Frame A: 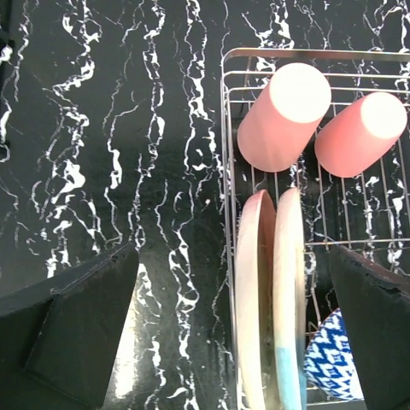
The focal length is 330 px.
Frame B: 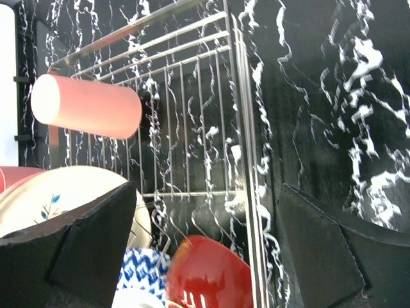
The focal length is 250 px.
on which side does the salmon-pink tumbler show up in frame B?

left

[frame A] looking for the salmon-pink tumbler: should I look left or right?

right

